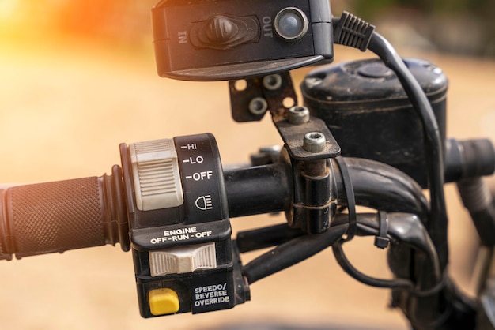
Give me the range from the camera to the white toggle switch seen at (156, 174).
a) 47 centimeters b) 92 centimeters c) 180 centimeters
a) 47 centimeters
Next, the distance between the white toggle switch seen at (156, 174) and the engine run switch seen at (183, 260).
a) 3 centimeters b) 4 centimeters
b) 4 centimeters
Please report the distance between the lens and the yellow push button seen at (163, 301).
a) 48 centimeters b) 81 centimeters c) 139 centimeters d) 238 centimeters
a) 48 centimeters
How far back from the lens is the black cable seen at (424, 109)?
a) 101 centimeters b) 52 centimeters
b) 52 centimeters
